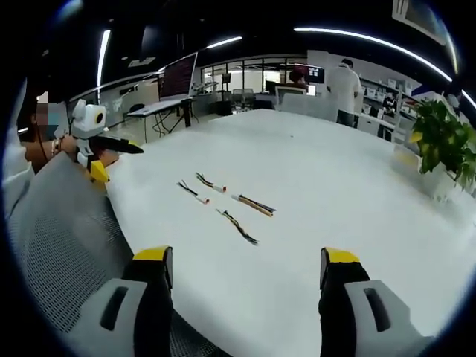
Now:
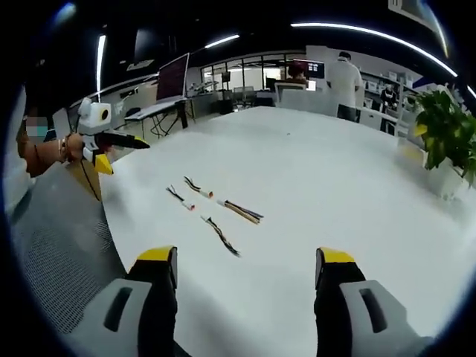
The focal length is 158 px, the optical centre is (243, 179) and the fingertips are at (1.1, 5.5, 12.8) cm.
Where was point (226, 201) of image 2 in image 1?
[240, 195]
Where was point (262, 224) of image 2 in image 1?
[275, 216]
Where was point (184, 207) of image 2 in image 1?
[199, 201]
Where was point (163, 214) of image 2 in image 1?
[177, 208]
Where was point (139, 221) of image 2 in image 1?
[151, 214]
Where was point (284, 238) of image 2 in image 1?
[296, 229]
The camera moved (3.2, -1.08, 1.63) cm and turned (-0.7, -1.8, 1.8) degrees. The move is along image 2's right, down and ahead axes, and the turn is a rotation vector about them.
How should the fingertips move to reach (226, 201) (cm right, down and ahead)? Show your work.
Match in image 1: (240, 195)
Lens distortion: small
Without the rotation = (240, 195) rotated by (0.7, 1.8, -1.8) degrees = (245, 193)
Shift in x = 245 - 226 = 19 px
Pixels from centre = 245 - 243 = 2 px
Depth = (focal length * move right - pixels from centre * move ahead) / shift = (158 * 3.2 - 2 * 1.63) / 19 = (505.6 - 3.26) / 19 = 502.34 / 19 = 26.4 cm
Right of the camera = (x - centre x) * depth / focal length = (226 - 243) * 26.4 / 158 = -2.8 cm
Down from the camera = (y - centre y) * depth / focal length = (201 - 179) * 26.4 / 158 = 3.7 cm
From the fingertips = (right, down, depth) - fingertips = (-2.8, 3.7, 26.4) - (1.1, 5.5, 12.8) = (-3.9, -1.8, 13.6) cm
Between the fingers? no
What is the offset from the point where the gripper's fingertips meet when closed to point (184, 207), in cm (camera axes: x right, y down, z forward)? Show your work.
Match in image 1: (199, 201)
Lens distortion: too large to triangulate
Estimated depth ~ 25.8 cm
Right of the camera ~ -10.1 cm
Down from the camera ~ 4.7 cm
From the fingertips = (right, down, depth) - fingertips = (-10.1, 4.7, 25.8) - (1.1, 5.5, 12.8) = (-11.2, -0.8, 13.0) cm
Between the fingers? no
